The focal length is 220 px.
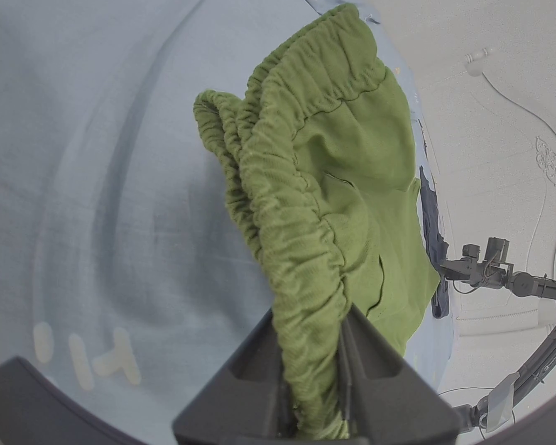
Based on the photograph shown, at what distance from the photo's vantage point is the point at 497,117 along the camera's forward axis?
1.950ft

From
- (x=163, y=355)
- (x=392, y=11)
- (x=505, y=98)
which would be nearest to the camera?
(x=163, y=355)

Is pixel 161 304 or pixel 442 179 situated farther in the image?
pixel 442 179

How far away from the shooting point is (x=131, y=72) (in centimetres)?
9.3

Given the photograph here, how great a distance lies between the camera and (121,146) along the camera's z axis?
0.092 meters

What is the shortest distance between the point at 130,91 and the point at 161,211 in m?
0.068

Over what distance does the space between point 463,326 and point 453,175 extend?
27.03 inches

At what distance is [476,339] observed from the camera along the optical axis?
618 mm

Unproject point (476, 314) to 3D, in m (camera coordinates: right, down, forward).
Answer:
(0.797, 0.428, 0.645)

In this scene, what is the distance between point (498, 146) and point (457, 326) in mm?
821

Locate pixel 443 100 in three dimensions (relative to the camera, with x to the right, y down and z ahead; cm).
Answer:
(85.8, -62.2, 79.8)

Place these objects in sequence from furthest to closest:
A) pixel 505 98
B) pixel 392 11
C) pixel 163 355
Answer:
pixel 392 11, pixel 505 98, pixel 163 355

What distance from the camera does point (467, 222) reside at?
71.6cm

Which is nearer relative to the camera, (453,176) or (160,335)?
(160,335)

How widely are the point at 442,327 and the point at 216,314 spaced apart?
74.0cm

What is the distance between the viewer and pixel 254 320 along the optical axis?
13.3 centimetres

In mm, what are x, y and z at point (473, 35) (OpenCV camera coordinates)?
(1147, -1094, 636)

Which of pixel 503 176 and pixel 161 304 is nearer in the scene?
pixel 161 304

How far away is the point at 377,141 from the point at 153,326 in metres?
0.147

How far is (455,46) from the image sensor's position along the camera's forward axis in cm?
73.8

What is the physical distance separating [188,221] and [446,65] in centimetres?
147.3

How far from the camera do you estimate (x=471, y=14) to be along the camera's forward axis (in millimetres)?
626

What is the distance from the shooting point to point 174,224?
0.109 m
